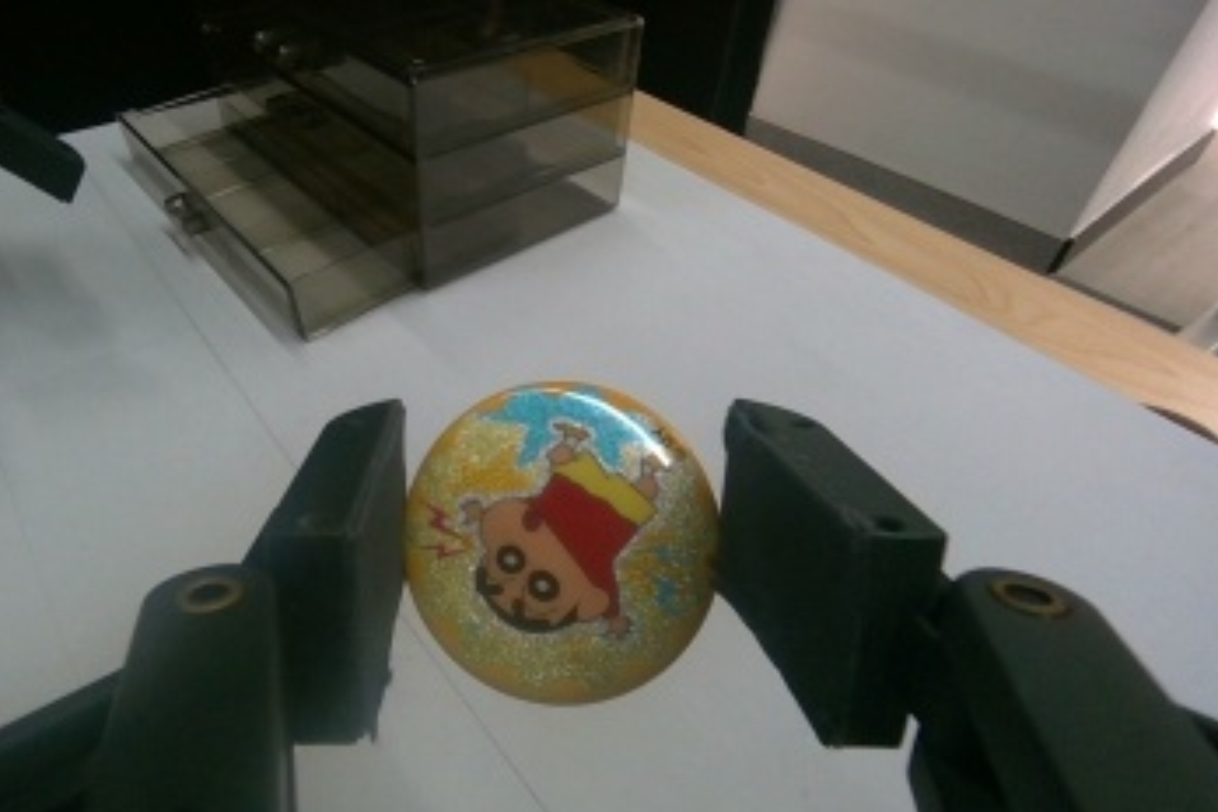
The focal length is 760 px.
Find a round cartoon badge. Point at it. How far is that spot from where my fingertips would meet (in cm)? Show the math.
Where the fingertips would meet: pixel (559, 463), depth ≈ 11.2 cm
Round cartoon badge: pixel (558, 498), depth ≈ 8.5 cm
Forward = object depth - fingertip depth = 8.5 - 11.2 = -2.7 cm
Right of the fingertips ≈ -0.2 cm
Down from the fingertips ≈ 0.2 cm
Distance = √(forward² + right² + down²) = √((-2.7)² + (-0.2)² + 0.2²) = 2.7 cm
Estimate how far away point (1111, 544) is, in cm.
26.5
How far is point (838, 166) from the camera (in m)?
1.631
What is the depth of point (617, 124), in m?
0.386
